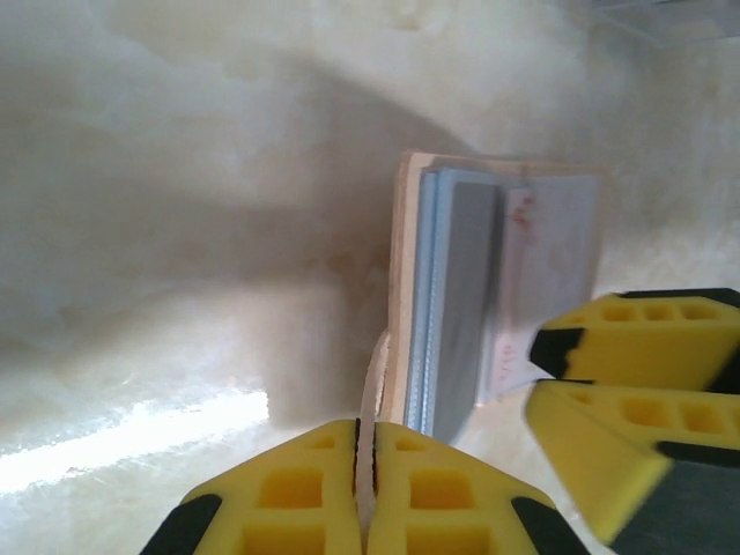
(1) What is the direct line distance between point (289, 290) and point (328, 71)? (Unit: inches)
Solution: 2.5 in.
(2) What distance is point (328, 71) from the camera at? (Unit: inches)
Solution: 5.0 in.
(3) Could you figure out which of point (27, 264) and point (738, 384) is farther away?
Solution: Point (738, 384).
